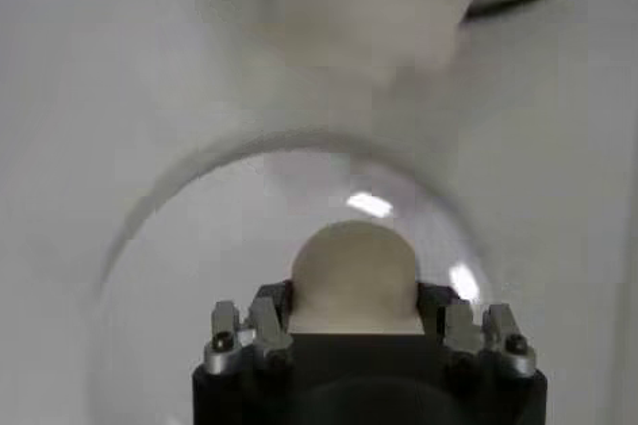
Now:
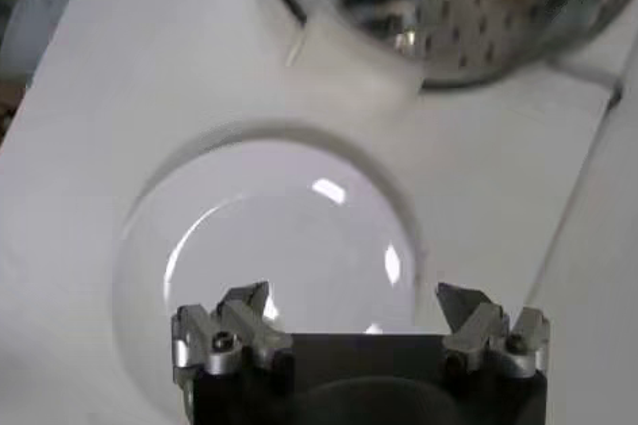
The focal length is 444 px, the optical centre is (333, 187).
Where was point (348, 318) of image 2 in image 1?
hidden
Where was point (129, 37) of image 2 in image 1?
[47, 70]
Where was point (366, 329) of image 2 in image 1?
hidden
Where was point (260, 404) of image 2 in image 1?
on the gripper
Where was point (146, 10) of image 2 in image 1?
[64, 32]
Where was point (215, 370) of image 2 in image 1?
on the gripper
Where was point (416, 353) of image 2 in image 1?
on the gripper
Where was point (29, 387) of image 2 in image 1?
out of view
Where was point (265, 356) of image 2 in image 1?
on the gripper
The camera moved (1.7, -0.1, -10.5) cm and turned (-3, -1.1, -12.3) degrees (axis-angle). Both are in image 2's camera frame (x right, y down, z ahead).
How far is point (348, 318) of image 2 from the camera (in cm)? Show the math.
Same point in image 1: hidden, so can't triangulate
Estimated depth ≈ 48.7 cm
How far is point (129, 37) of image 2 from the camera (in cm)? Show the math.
Same point in image 1: (47, 70)
Lens distortion: small
With the camera's turn undone = (47, 70) rotated by (3, 1.1, 12.3) degrees = (88, -12)
Shift in y = -12 - 37 = -49 px
Pixels from centre = -12 - 187 = -199 px
Depth = (focal length · move down - pixels from centre · move ahead) / shift = (444 · (-0.1) - (-199) · (-10.5)) / (-49) = (-44.4 - 2089.5) / (-49) = -2133.9 / (-49) = 43.5 cm
